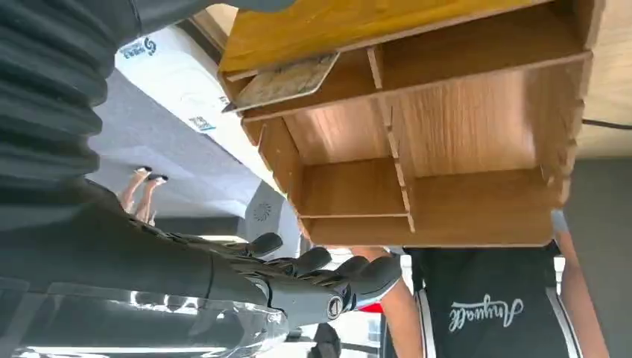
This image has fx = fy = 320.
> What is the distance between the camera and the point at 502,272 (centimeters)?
83 centimeters, roughly.
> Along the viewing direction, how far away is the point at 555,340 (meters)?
The point at 555,340 sits about 0.73 meters away.
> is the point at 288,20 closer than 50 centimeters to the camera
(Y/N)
Y
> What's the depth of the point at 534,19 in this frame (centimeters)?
Roughly 18 centimeters.
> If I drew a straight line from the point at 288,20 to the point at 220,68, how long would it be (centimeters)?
The distance is about 5 centimeters.
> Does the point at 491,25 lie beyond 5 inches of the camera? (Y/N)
Y
